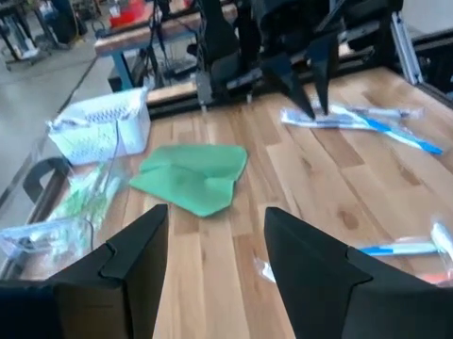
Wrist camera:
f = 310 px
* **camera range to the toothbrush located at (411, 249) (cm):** 33.4
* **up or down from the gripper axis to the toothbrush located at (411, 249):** down
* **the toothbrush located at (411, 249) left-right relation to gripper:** right
